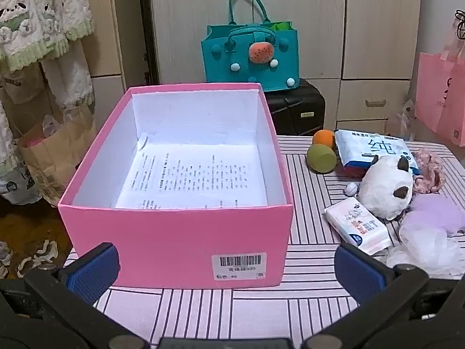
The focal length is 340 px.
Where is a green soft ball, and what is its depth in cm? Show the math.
Location: (321, 156)
Endpoints: (307, 151), (335, 165)
Size in pixels = √((335 - 307)² + (165 - 151)²) = 31 px
Actual size ≈ 4.7 cm
Depth = focal length · actual size / size in pixels = 340 · 4.7 / 31 = 51.5 cm
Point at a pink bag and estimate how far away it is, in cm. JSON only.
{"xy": [446, 97], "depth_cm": 92.2}
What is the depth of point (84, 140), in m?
1.18
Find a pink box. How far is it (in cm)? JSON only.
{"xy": [182, 179], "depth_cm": 48.0}
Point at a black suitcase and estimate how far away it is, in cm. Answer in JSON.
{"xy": [298, 109], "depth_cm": 105.5}
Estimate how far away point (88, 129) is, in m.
1.21
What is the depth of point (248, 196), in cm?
44.3
